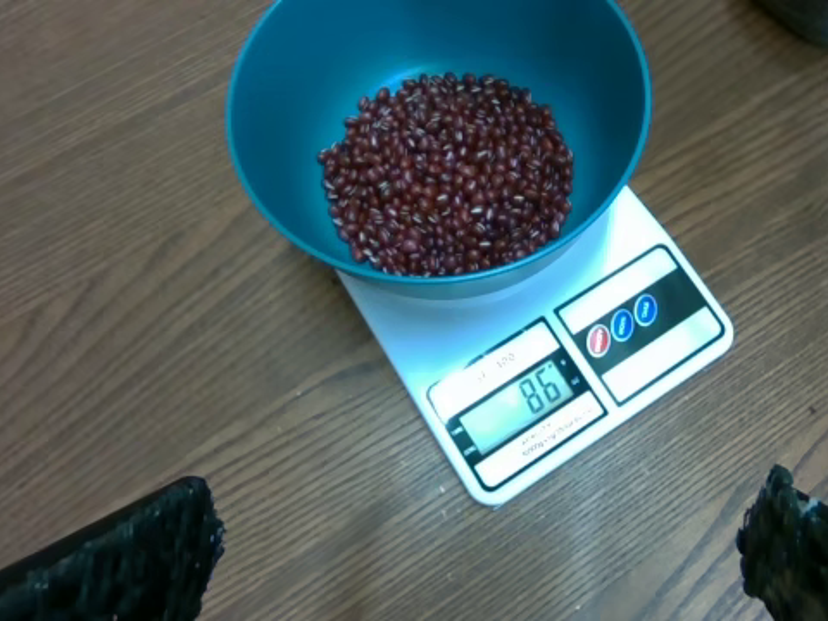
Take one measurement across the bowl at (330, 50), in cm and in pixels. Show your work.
Physical size ≈ 15.5 cm
Edge pixels: (230, 149), (642, 149)
Size in the image = 642 − 230 = 412 px
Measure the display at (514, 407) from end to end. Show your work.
Physical size ≈ 5.2 cm
Edge pixels: (470, 436), (563, 376)
Size in the image = √((563 − 470)² + (436 − 376)²) = 111 px
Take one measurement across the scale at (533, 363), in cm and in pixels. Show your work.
Physical size ≈ 15.1 cm
Edge pixels: (411, 394), (671, 238)
Size in the image = √((671 − 411)² + (394 − 238)²) = 303 px
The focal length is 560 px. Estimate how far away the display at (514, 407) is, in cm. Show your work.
Depth = focal length × physical size ÷ size in the image = 560 × 5.2 ÷ 111 = 26.2 cm
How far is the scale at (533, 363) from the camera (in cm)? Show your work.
Depth = focal length × physical size ÷ size in the image = 560 × 15.1 ÷ 303 = 27.9 cm
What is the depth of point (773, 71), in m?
0.344
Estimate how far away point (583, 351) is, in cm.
26.9
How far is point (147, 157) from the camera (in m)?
0.332
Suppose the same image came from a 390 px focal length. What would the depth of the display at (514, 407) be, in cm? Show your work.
Depth = focal length × physical size ÷ size in the image = 390 × 5.2 ÷ 111 = 18.3 cm
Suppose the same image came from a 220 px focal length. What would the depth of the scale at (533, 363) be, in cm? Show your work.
Depth = focal length × physical size ÷ size in the image = 220 × 15.1 ÷ 303 = 11.0 cm
